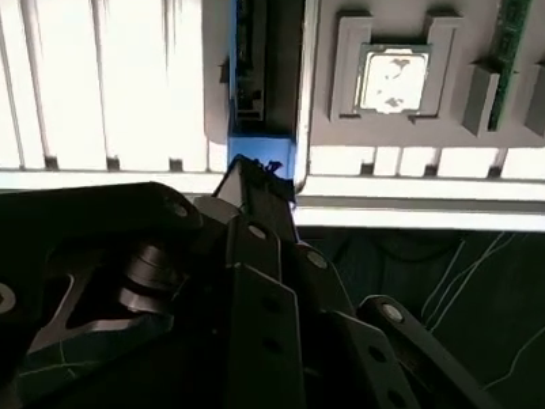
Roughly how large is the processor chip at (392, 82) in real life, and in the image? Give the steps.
Actual size ≈ 3.5 cm
Endpoints: (392, 113), (394, 47)
Apparent size = √((394 − 392)² + (113 − 47)²) = 66 px
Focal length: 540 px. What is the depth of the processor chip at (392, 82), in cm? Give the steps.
Distance from the camera = focal length × actual size ÷ apparent size = 540 × 3.5 ÷ 66 = 28.6 cm
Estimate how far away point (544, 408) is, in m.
1.561
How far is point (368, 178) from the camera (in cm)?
33.6
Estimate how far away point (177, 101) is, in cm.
31.6
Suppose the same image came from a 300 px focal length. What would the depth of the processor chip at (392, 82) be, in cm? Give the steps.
Distance from the camera = focal length × actual size ÷ apparent size = 300 × 3.5 ÷ 66 = 15.9 cm
